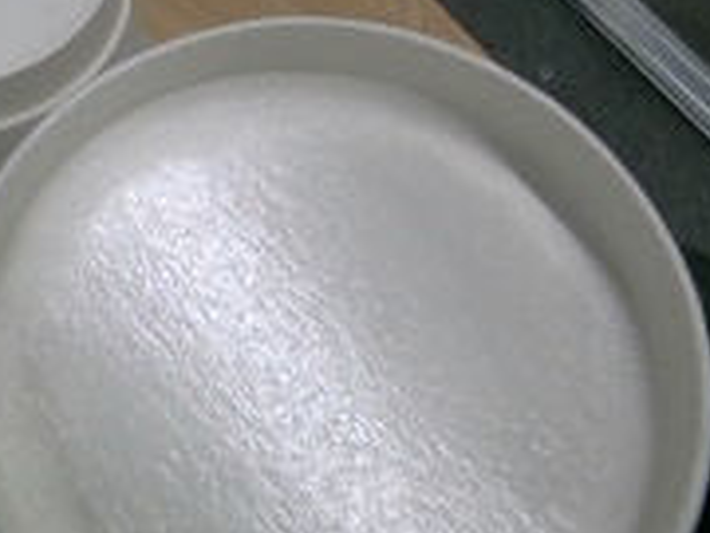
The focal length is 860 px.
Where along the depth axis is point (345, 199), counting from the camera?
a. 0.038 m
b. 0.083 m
b
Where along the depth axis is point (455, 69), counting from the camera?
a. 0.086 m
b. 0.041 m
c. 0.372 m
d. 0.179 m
a
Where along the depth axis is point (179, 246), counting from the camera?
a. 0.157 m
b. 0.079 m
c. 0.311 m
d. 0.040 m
b
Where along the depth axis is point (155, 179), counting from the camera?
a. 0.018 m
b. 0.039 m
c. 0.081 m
c
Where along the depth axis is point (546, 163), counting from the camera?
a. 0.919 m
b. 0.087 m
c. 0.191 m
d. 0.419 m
b
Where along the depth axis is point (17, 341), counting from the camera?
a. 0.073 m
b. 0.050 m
a
